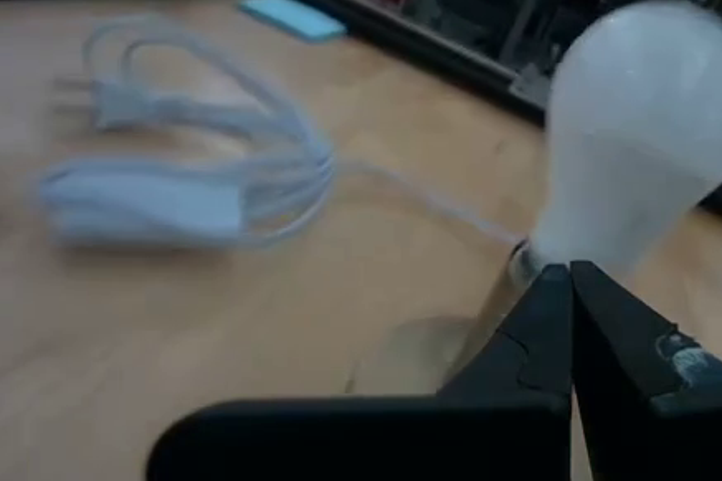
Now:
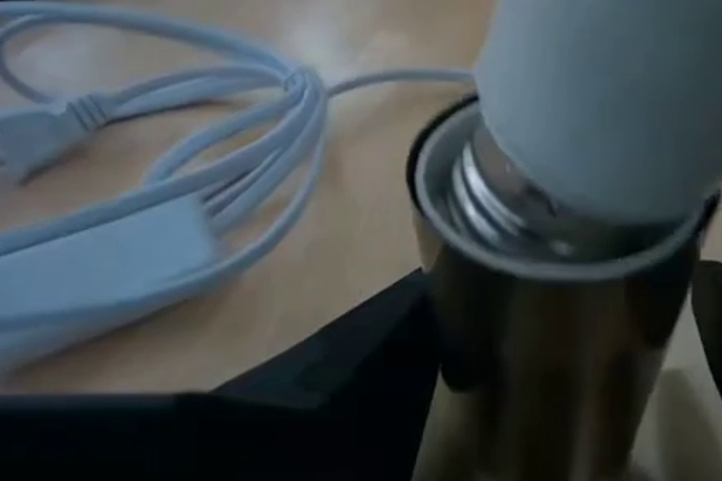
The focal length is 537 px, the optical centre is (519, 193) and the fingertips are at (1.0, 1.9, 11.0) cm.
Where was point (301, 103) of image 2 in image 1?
[324, 165]
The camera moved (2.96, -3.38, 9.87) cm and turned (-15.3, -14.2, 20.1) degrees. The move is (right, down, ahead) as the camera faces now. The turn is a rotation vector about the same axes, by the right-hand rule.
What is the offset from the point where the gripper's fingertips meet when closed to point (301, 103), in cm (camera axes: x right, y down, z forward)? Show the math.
In image 1: (324, 165)
Lens distortion: small
Without the rotation = (324, 165) rotated by (15.3, 14.2, -20.1) degrees = (436, 70)
Disparity in x = 436 - 301 = 135 px
Pixels from centre = 436 - 519 = -83 px
Depth = (focal length · move right - pixels from centre · move ahead) / disparity = (537 · 2.96 - (-83) · 9.87) / 135 = (1589.52 - (-819.21)) / 135 = 2408.73 / 135 = 17.8 cm
Right of the camera = (x - centre x) · depth / focal length = (301 - 519) · 17.8 / 537 = -7.2 cm
Down from the camera = (y - centre y) · depth / focal length = (103 - 193) · 17.8 / 537 = -3.0 cm
From the fingertips = (right, down, depth) - fingertips = (-7.2, -3.0, 17.8) - (1.0, 1.9, 11.0) = (-8.2, -4.9, 6.8) cm
Would the fingertips close on that exact spot? no
